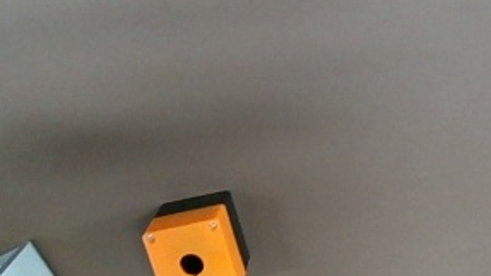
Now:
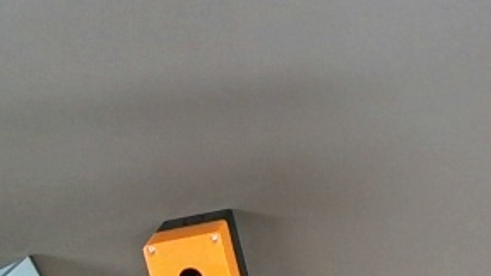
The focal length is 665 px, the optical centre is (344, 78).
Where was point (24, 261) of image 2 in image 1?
[27, 246]
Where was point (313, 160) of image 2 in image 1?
[310, 141]
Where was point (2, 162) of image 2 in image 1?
out of view
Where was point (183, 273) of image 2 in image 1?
[184, 259]
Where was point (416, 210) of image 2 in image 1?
[415, 187]
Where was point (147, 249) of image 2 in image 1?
[147, 236]
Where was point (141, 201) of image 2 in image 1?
[138, 185]
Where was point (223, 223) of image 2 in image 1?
[221, 208]
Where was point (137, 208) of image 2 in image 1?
[135, 192]
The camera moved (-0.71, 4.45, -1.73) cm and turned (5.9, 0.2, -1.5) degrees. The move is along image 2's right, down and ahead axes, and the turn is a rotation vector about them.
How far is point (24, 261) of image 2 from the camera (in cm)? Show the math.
Match in image 1: (27, 246)
Lens distortion: small
Corrected for the turn = (27, 246) rotated by (-5.9, -0.2, 1.5) degrees = (9, 313)
Shift in y = 313 - 261 = 52 px
Pixels from centre = 313 - 78 = 235 px
Depth = (focal length * move down - pixels from centre * move ahead) / shift = (665 * 4.45 - 235 * (-1.73)) / 52 = (2959.25 - (-406.55)) / 52 = 3365.8 / 52 = 64.7 cm
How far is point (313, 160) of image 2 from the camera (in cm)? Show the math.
Match in image 1: (310, 141)
Lens distortion: small
Corrected for the turn = (310, 141) rotated by (-5.9, -0.2, 1.5) degrees = (305, 210)
Shift in y = 210 - 160 = 50 px
Pixels from centre = 210 - 78 = 132 px
Depth = (focal length * move down - pixels from centre * move ahead) / shift = (665 * 4.45 - 132 * (-1.73)) / 50 = (2959.25 - (-228.36)) / 50 = 3187.61 / 50 = 63.8 cm
